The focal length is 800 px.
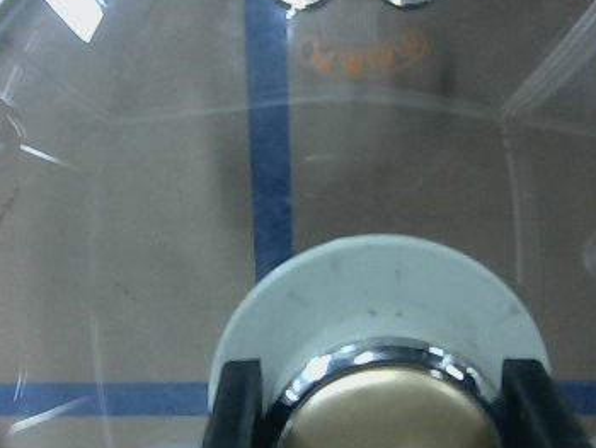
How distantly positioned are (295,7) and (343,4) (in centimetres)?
1.1

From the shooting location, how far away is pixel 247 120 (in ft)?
0.630

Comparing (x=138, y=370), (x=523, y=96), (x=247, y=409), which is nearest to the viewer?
(x=247, y=409)

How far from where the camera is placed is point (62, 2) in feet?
0.615

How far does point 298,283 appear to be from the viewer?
149 mm

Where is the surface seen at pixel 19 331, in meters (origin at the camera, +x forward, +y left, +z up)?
(0.211, 0.072, -0.028)

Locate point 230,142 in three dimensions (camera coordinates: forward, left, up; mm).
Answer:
(194, 16, 20)

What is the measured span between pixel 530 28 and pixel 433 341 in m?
0.084

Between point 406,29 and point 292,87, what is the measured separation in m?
0.030

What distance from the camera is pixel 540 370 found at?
0.138 metres

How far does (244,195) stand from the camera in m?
0.198

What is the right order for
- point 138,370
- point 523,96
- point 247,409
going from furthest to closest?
point 138,370 → point 523,96 → point 247,409

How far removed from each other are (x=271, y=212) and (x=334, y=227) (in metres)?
0.016

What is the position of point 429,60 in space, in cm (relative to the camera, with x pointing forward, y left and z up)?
(18.5, -3.1, 3.8)

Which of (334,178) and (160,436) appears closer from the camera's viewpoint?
(334,178)

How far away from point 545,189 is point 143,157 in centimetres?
9.9

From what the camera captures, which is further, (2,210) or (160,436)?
(160,436)

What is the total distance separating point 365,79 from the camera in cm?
18.8

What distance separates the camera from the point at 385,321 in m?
0.142

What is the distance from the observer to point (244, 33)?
186mm

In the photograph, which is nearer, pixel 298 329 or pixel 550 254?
pixel 298 329

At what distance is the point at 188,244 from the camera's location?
0.203 metres
